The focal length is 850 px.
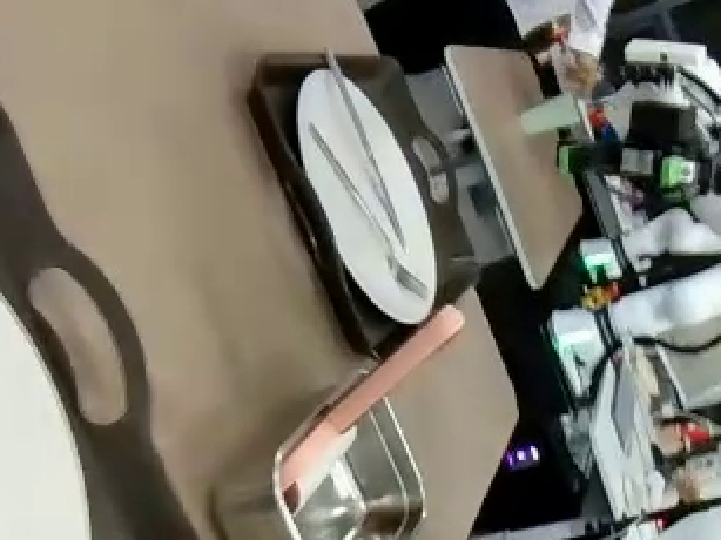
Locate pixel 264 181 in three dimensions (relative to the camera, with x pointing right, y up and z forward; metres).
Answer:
(-0.076, 0.071, 0.674)

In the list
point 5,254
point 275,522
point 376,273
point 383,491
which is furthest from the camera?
point 376,273

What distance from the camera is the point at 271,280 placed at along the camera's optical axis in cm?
63.5

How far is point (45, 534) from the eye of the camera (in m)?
0.343

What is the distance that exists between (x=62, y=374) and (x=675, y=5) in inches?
164.16

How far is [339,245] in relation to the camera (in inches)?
29.07

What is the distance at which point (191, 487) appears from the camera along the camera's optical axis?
1.558 feet

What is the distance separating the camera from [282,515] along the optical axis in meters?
0.449

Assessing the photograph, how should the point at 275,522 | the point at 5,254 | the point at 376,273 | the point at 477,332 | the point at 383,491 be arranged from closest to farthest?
1. the point at 5,254
2. the point at 275,522
3. the point at 383,491
4. the point at 376,273
5. the point at 477,332

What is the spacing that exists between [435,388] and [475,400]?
0.113 metres

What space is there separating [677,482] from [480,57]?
5.146ft

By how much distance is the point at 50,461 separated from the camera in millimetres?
359

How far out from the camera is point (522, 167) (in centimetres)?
212.2

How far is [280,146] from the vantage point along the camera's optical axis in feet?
2.258

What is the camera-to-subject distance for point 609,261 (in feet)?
8.411

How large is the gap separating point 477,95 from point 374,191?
118.1 centimetres

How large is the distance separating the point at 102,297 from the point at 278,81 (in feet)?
1.209

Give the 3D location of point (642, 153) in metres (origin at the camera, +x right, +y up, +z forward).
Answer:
(0.259, 0.112, 0.761)

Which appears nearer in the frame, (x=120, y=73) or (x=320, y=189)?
(x=120, y=73)

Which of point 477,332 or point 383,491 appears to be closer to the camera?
point 383,491

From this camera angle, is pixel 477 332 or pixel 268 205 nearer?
pixel 268 205

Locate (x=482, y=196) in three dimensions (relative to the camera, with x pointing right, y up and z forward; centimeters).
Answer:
(26.9, 16.7, 187.8)

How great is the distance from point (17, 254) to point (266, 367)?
0.757ft
